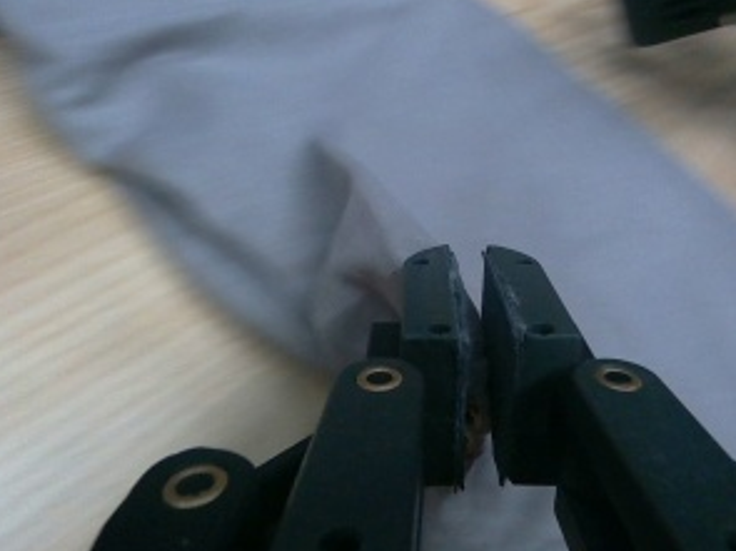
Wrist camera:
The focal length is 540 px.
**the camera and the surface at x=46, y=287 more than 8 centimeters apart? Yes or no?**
Yes.

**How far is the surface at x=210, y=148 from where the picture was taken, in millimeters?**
183 millimeters.

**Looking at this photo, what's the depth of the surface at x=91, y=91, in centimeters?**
18.7 centimeters.

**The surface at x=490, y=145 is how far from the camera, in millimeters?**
202 millimeters.

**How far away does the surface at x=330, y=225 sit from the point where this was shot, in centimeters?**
17.1 centimeters.

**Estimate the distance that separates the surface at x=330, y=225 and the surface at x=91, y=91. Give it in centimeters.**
9.3 centimeters.

